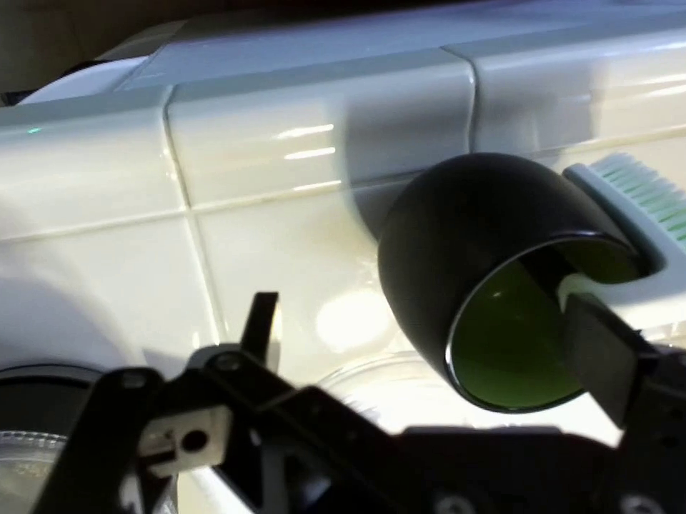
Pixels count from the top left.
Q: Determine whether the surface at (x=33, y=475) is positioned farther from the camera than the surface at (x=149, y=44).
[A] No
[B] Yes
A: [A]
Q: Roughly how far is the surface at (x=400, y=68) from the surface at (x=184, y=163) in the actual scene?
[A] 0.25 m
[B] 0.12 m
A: [B]
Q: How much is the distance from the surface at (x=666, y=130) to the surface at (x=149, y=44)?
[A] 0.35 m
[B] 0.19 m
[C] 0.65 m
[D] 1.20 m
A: [C]
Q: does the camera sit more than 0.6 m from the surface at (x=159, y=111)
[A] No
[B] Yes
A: [A]
